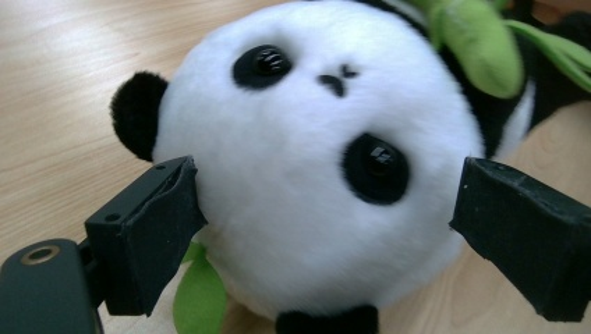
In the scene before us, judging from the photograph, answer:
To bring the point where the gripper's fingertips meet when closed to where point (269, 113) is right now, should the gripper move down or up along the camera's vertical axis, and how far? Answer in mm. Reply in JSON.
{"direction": "up", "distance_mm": 24}

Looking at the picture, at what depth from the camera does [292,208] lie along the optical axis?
0.318 feet

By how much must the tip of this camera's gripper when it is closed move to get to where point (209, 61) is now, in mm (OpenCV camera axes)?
(-42, -46, 1)

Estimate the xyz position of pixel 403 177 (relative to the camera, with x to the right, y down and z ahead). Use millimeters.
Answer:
(37, 4, 101)

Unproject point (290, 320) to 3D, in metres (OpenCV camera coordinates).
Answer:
(-0.001, 0.054, 0.105)

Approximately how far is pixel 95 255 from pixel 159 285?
18mm

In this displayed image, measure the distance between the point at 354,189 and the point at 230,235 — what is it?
4.5cm

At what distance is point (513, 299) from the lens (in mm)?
171

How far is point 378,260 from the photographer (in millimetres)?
101

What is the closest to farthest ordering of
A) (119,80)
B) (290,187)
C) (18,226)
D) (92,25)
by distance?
1. (290,187)
2. (18,226)
3. (119,80)
4. (92,25)

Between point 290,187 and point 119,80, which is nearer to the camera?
point 290,187

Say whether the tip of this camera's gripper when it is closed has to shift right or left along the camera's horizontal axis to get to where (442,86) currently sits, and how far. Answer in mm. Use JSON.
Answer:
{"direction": "right", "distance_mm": 42}

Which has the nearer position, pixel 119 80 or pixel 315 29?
pixel 315 29

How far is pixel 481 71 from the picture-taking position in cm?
10.6

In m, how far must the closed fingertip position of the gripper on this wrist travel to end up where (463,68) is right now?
0.069

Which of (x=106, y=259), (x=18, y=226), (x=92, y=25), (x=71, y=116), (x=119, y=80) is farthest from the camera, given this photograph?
(x=92, y=25)

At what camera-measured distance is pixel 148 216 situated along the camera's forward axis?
6.8 centimetres

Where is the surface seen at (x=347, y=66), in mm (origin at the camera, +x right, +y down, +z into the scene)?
(18, -33, 100)

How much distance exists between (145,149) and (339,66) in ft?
0.266

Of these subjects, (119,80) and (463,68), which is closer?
(463,68)

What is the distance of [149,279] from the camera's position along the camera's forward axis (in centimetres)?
6.8

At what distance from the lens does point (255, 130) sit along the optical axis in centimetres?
9.7

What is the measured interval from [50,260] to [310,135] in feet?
0.227

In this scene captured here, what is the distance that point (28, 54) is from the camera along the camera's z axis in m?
0.214

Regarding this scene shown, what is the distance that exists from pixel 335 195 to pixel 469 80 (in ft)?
0.231

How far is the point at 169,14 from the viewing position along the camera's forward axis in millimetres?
280

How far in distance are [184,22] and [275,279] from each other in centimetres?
26.1
